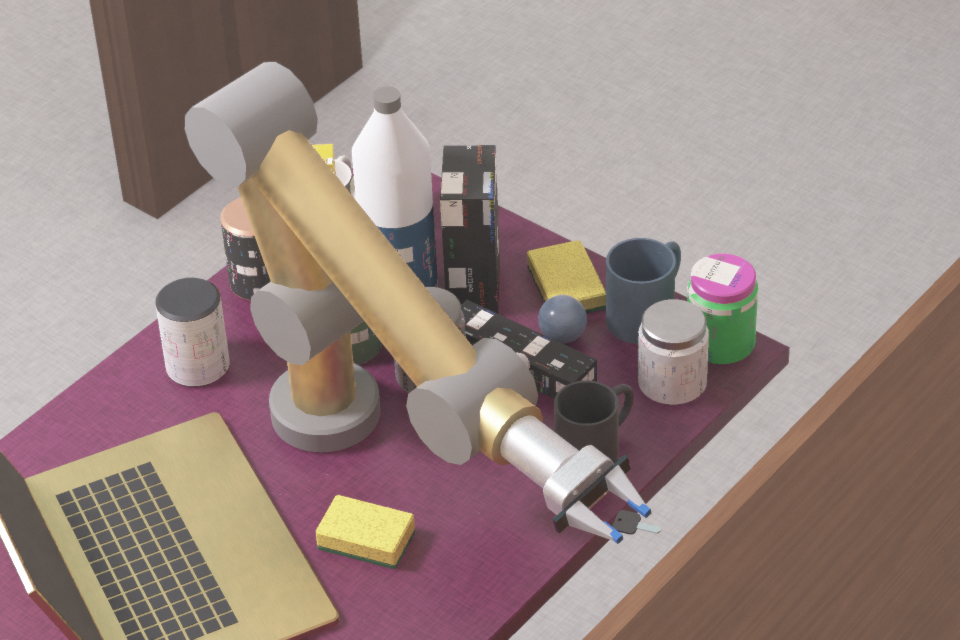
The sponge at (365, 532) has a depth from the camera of 2.6 m.
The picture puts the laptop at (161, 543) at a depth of 2.7 m.
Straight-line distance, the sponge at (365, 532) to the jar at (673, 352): 0.4 m.
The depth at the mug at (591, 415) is 2.8 m.
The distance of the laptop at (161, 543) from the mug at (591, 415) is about 0.5 m.
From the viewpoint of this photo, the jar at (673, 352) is 2.8 m away.
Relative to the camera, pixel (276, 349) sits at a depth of 2.7 m.
